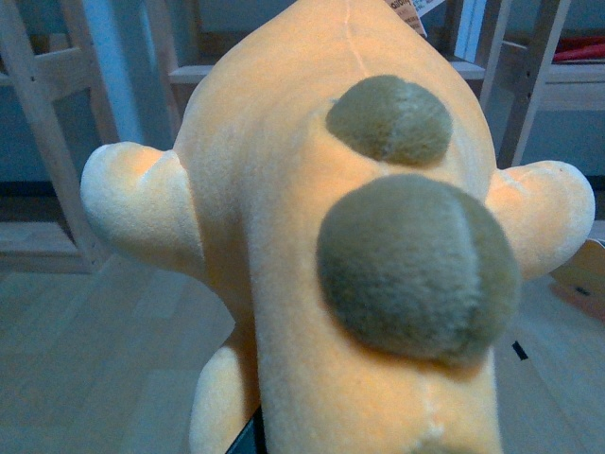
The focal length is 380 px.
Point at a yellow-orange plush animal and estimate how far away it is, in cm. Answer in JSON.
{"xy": [285, 246], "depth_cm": 5.9}
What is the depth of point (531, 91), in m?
0.734
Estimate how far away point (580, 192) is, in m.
0.125
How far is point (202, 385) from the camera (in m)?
0.115
